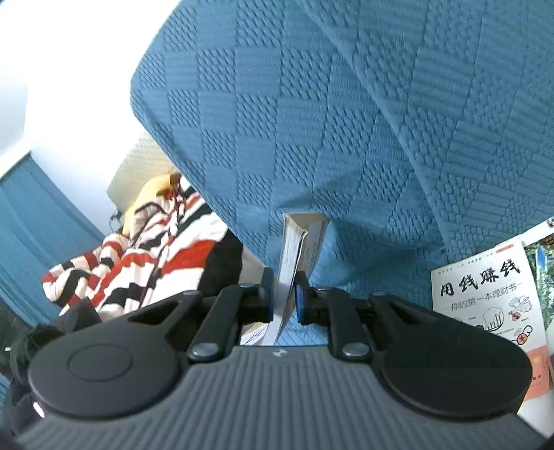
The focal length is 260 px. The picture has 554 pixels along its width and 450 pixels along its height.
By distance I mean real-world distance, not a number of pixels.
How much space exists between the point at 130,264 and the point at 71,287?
25.92 inches

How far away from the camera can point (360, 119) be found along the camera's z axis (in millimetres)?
267

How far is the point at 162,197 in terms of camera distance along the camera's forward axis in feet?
4.198

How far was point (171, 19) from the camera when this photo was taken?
0.841 ft

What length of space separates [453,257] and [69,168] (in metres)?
2.775

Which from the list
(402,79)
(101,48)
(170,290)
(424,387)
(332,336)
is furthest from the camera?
(101,48)

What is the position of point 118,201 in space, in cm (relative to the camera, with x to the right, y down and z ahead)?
(-143.7, -13.1, 192.9)

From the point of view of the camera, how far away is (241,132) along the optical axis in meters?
0.344

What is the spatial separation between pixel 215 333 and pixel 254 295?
3.7 centimetres

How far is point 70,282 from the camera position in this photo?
0.986 metres

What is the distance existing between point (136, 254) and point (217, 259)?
485mm

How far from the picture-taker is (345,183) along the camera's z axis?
34.0 cm

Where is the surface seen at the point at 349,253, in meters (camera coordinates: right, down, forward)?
(0.107, 0.058, 0.395)

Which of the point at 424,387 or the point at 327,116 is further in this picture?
the point at 327,116

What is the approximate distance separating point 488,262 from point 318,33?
33.6 centimetres

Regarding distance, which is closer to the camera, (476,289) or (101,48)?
(476,289)

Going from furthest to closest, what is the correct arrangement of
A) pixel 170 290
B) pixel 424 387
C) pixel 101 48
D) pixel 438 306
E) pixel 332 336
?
1. pixel 101 48
2. pixel 170 290
3. pixel 438 306
4. pixel 332 336
5. pixel 424 387

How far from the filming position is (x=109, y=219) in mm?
2143

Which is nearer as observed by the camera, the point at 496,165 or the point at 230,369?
the point at 230,369

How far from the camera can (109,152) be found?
1.695 meters

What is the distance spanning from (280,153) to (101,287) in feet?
2.841

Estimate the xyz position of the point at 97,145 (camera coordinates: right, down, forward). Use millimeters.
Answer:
(-1532, -586, 1671)

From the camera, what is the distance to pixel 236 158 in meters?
0.376
